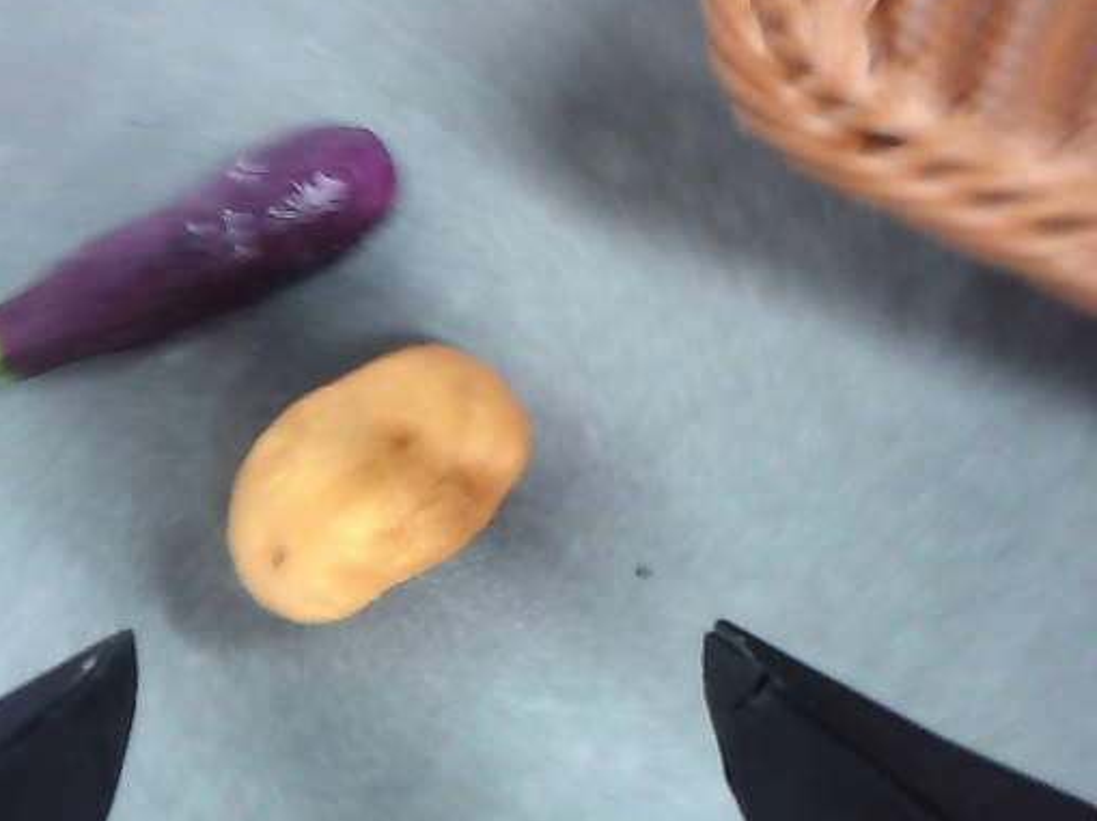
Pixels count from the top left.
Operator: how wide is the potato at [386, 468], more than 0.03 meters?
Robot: yes
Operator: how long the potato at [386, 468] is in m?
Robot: 0.094 meters
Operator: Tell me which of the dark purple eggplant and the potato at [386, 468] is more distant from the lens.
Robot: the dark purple eggplant
